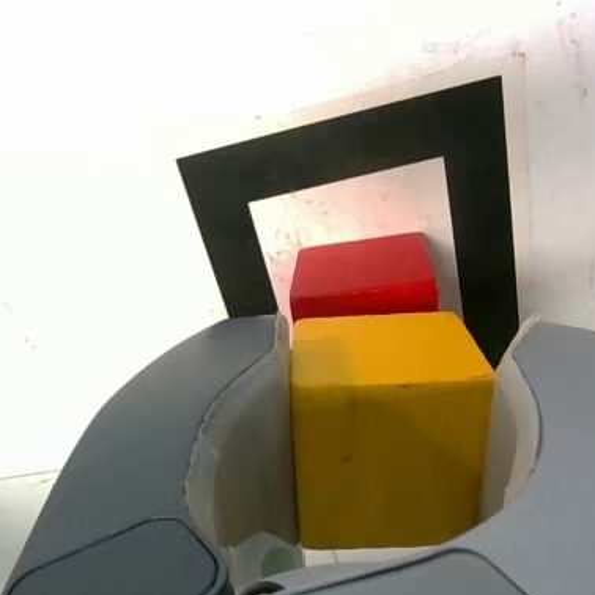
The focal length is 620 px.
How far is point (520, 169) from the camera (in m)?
0.183
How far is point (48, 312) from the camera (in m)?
0.222
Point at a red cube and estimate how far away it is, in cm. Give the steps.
Position in the image: (364, 279)
Endpoints: (291, 281), (435, 271)
Size in the image = sqrt((435 - 291)**2 + (281 - 271)**2) = 144 px
Actual size ~ 4.1 cm
Distance from the camera = focal length * actual size / size in the image = 620 * 4.1 / 144 = 17.7 cm
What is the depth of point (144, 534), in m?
0.072
